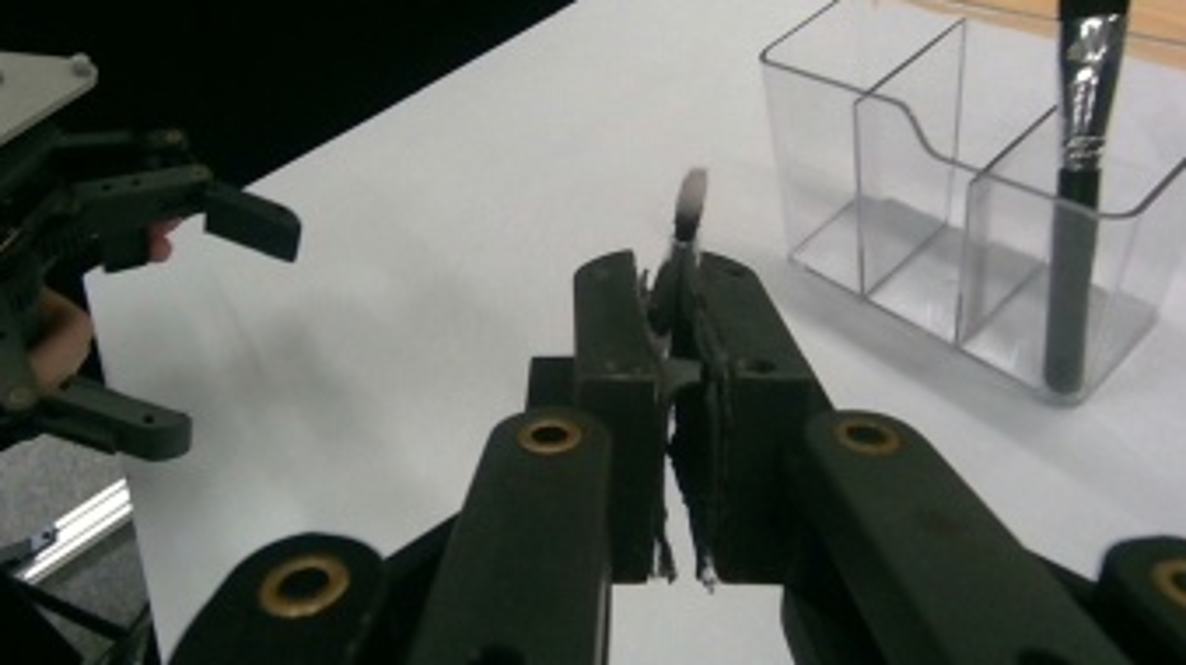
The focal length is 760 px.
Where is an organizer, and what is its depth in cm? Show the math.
Position in the image: (914, 78)
Edges: (768, 86), (1184, 242)
Apparent size = sqrt((1184 - 768)^2 + (242 - 86)^2) = 444 px
Physical size: about 13.7 cm
Distance = focal length * physical size / apparent size = 760 * 13.7 / 444 = 23.5 cm
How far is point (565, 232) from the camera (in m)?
0.393
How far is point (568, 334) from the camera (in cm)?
34.1
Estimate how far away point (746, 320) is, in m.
0.091
